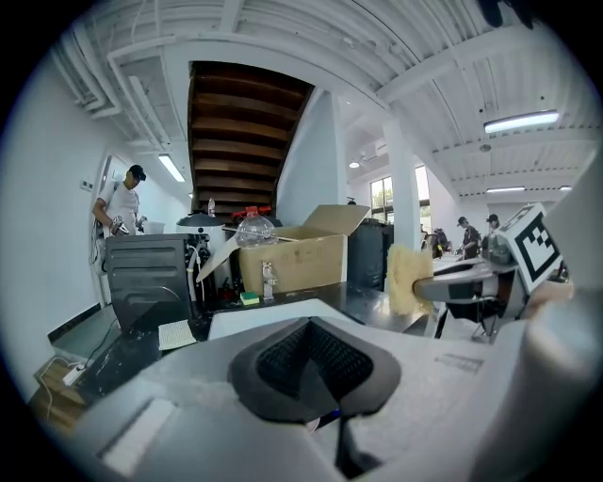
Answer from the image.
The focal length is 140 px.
<question>From the camera's point of view, is pixel [318, 196] more than 90 in away?</question>
<answer>no</answer>
<question>Taking pixel [268, 343] as the closer one, how much farther is pixel [344, 164], in inches? Reply in plain English.</question>
<answer>Pixel [344, 164] sits 39.9 in further back.</answer>
<question>What's the camera's distance to pixel [344, 113], in inches? Reply in plain English.</question>
<answer>76.6 in or so.</answer>
